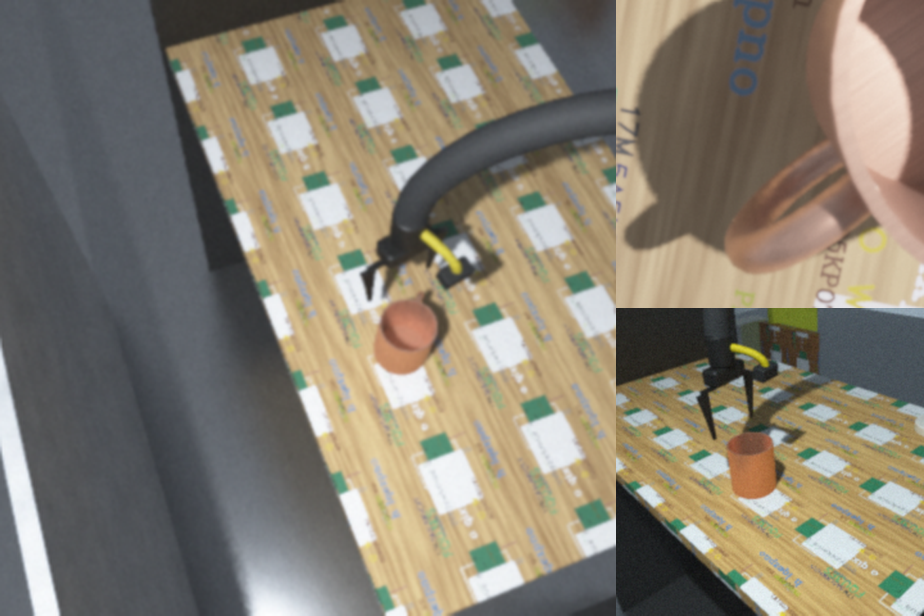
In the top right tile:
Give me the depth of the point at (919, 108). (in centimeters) 19.8 centimeters
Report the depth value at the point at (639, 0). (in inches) 7.8 inches
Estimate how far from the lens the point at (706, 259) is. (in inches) 8.3 inches
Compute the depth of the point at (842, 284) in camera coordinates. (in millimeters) 213 millimeters
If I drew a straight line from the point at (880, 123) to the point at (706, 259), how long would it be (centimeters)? 7.6 centimeters
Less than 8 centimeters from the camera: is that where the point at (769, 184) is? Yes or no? No
